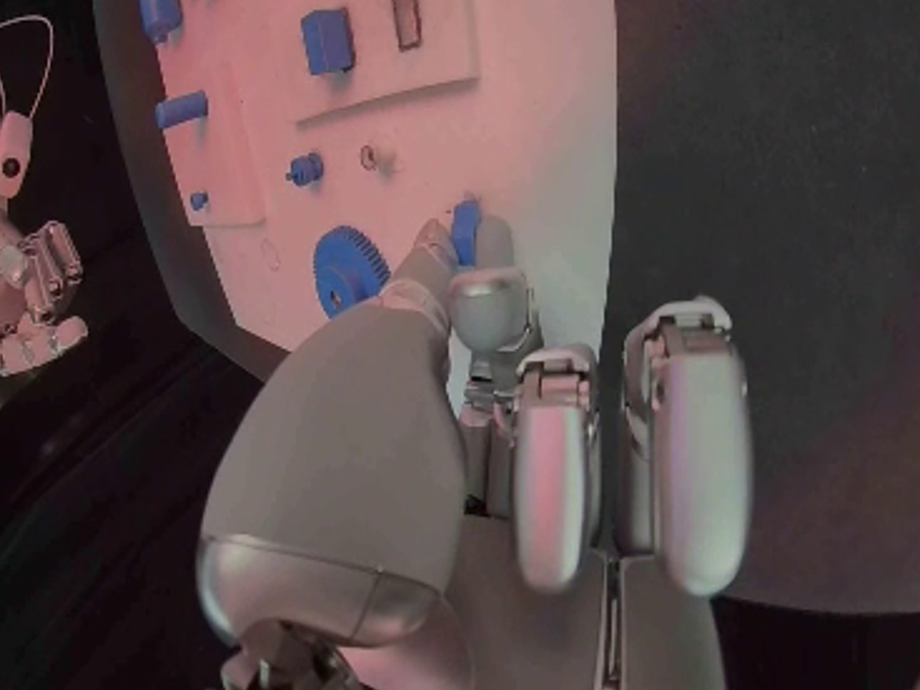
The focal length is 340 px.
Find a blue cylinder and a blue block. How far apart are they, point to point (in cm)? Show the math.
Blue cylinder: pixel (194, 106), depth ≈ 20.0 cm
Blue block: pixel (327, 31), depth ≈ 12.5 cm
Offset in the image plane ≈ 13.3 cm
Depth offset = 20.0 − 12.5 = 7.5 cm
Distance = √(offset in the image plane² + depth offset²) = √(13.3² + 7.5²) = 15.3 cm
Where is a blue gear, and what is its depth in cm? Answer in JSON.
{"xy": [347, 264], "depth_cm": 19.6}
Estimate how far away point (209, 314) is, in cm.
45.7
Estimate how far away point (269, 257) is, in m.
0.269
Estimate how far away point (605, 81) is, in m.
0.101
